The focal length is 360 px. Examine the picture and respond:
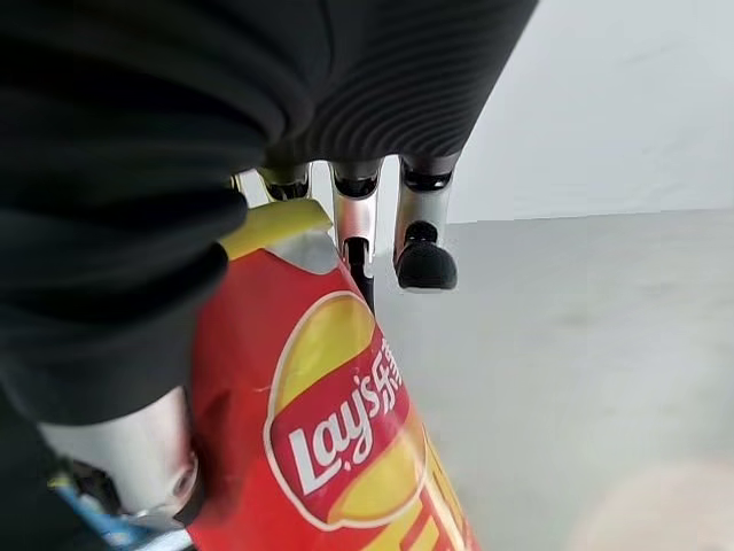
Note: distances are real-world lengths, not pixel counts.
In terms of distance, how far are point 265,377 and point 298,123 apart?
55 mm

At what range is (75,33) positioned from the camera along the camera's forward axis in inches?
1.52

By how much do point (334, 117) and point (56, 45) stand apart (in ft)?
0.146

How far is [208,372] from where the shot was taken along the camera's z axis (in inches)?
3.29

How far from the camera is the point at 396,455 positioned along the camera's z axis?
0.316 feet

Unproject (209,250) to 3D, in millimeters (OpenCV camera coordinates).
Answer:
(-24, -8, 63)

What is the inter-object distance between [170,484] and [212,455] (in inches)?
0.45

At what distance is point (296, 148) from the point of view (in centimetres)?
8.4

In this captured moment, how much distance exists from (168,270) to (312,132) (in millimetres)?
43

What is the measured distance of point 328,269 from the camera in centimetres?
9.7

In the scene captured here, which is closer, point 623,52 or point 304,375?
point 304,375

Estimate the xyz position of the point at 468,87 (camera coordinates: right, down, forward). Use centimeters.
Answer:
(2.2, -3.9, 6.8)

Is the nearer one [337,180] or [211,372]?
[211,372]

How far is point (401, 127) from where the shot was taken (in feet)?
0.257

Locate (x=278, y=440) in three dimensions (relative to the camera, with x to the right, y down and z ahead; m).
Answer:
(-0.017, 0.034, 0.086)

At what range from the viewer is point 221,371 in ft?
0.274

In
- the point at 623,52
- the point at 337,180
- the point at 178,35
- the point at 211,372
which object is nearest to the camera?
the point at 178,35

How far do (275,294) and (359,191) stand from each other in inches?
2.37

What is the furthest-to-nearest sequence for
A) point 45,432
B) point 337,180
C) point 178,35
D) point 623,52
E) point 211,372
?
point 623,52, point 337,180, point 211,372, point 45,432, point 178,35

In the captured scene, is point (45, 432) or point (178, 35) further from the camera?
point (45, 432)

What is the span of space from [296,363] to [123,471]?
39 millimetres

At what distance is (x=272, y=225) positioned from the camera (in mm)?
93

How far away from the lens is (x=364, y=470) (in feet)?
0.303
